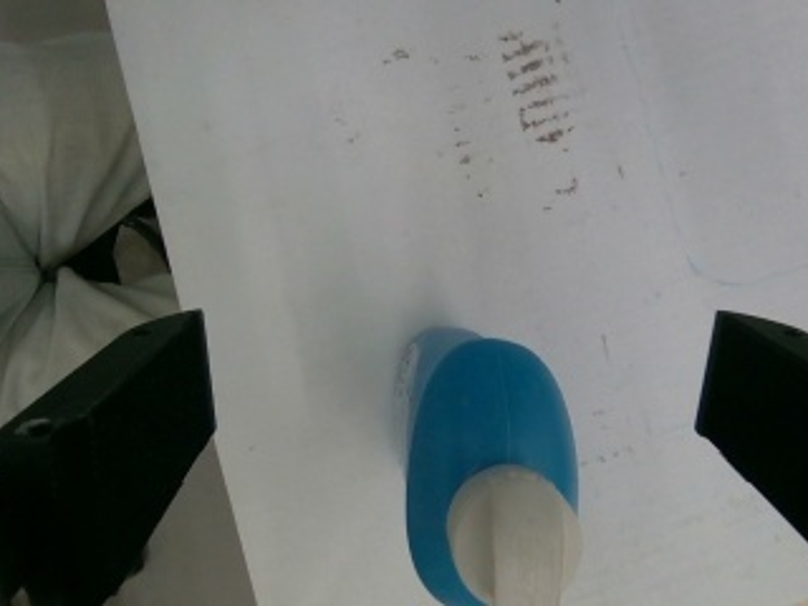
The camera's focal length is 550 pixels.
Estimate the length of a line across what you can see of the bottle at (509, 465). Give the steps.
Actual span: about 4.8 cm
Endpoints: (406, 471), (573, 462)
Apparent span = sqrt((573 - 406)^2 + (471 - 462)^2) = 167 px
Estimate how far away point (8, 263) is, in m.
0.458
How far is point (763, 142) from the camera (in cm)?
34.0
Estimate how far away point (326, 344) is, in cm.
32.6
